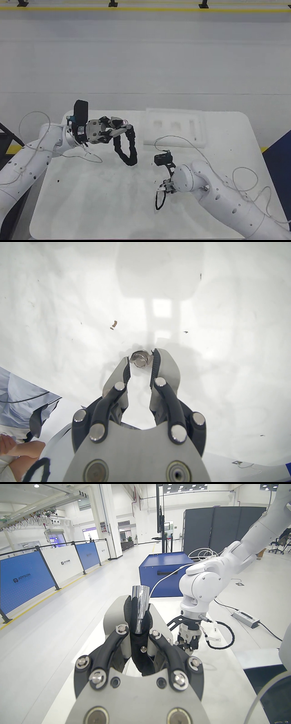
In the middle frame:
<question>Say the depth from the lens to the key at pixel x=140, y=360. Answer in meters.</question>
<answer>Approximately 0.127 m</answer>
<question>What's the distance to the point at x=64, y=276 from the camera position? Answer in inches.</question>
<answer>Approximately 4.2 in</answer>
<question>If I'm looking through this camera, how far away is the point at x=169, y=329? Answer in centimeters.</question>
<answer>Approximately 11.2 cm</answer>
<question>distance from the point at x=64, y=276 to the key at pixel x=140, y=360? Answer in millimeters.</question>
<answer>Approximately 119 mm</answer>
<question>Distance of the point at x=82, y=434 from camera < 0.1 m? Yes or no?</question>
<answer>Yes</answer>
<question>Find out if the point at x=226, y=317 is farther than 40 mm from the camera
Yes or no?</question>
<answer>Yes</answer>
